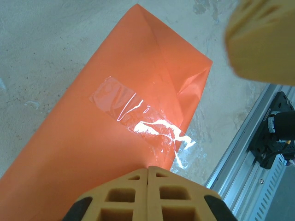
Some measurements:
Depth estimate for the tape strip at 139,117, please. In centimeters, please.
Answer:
9.5
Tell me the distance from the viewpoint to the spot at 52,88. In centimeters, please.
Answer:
21.9
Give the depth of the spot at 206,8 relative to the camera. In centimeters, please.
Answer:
37.7
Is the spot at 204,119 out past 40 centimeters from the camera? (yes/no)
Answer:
No
